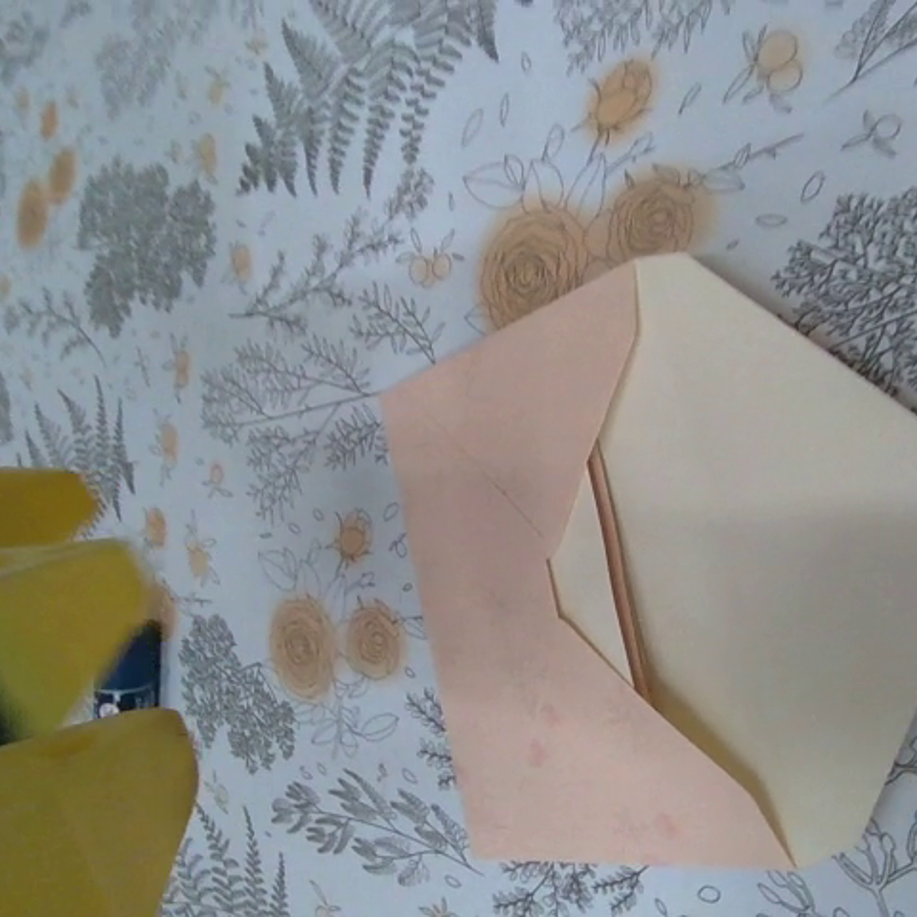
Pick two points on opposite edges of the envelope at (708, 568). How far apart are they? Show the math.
Physical span ≈ 15.8 cm
Edges: (645, 261), (769, 865)
Apparent span = sqrt((769 - 645)^2 + (865 - 261)^2) = 617 px
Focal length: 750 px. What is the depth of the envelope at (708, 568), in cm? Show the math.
Depth = focal length * physical span / apparent span = 750 * 15.8 / 617 = 19.2 cm
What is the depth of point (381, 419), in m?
0.269
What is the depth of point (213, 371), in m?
0.328
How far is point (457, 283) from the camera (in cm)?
24.9
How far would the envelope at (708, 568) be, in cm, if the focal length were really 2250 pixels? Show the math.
Depth = focal length * physical span / apparent span = 2250 * 15.8 / 617 = 57.6 cm
